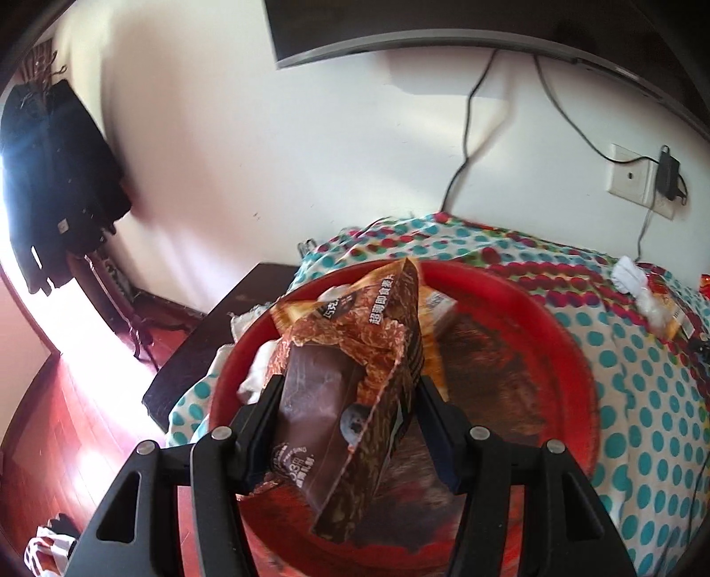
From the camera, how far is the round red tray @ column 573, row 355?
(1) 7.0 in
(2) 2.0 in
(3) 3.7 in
(1)
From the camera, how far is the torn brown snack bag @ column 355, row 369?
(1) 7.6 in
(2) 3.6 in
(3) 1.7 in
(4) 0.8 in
(2)
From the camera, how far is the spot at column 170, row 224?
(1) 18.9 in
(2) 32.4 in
(2)
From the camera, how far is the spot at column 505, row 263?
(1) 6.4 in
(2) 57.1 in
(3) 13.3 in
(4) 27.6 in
(3)
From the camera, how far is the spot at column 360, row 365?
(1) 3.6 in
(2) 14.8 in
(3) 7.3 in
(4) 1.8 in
(1)
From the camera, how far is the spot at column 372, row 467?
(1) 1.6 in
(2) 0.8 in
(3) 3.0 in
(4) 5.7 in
(3)
